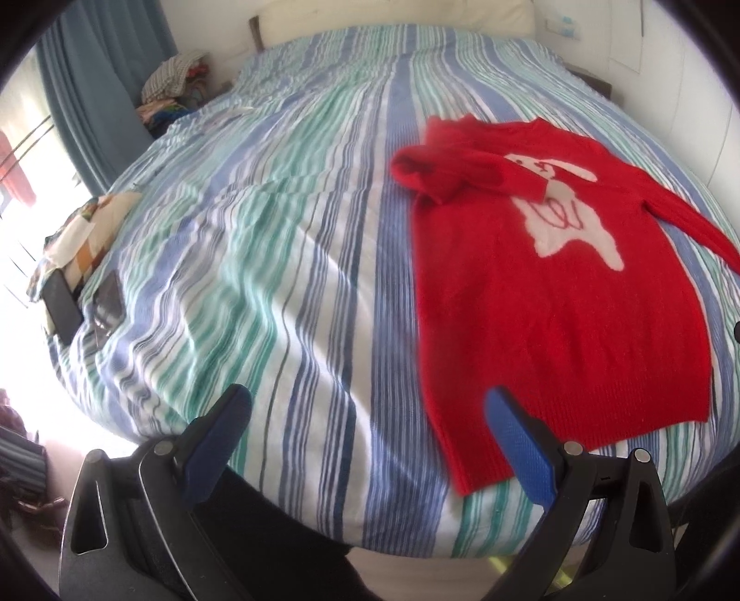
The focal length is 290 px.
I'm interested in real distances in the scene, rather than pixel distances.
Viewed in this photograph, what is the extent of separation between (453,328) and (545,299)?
3.32 inches

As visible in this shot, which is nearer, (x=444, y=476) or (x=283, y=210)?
(x=444, y=476)

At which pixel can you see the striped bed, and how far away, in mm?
[278, 259], 270 mm

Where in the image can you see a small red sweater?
(555, 305)

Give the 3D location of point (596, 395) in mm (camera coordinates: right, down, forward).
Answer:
(169, 66, 150)

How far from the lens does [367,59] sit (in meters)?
0.921

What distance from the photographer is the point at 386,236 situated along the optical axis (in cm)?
26.9

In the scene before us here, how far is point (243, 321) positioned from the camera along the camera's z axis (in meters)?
0.237

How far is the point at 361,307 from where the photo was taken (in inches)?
8.92

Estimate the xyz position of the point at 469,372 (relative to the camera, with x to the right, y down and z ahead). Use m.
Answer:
(0.069, 0.045, 0.179)

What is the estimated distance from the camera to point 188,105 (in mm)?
1413

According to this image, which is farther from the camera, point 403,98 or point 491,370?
point 403,98

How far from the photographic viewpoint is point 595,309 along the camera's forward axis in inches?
7.14

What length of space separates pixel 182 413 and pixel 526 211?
0.366 meters

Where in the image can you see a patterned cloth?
[88,236]

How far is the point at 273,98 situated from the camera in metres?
0.724

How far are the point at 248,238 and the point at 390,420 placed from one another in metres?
0.245

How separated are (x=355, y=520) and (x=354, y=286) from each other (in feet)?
0.590

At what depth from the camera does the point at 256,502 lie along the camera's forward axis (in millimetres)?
150

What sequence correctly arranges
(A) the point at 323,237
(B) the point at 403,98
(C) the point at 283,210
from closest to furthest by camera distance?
(A) the point at 323,237 → (C) the point at 283,210 → (B) the point at 403,98
